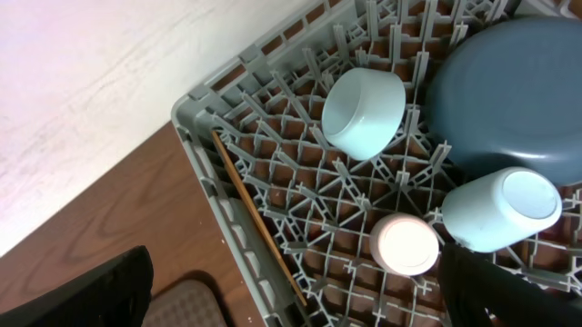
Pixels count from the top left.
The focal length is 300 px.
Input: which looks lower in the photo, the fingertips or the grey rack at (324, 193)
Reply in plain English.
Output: In the photo, the fingertips appear lower than the grey rack at (324, 193).
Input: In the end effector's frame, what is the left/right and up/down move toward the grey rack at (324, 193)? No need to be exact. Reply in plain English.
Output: It's 2 in to the right and 6 in down.
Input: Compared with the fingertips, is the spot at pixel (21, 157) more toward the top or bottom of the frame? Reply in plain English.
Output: The spot at pixel (21, 157) is nearer the top of the frame than the fingertips.
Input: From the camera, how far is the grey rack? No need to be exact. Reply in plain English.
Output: It's about 17 in away.
